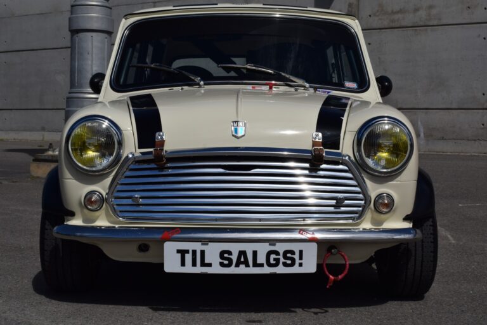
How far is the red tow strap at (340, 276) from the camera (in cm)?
392.0
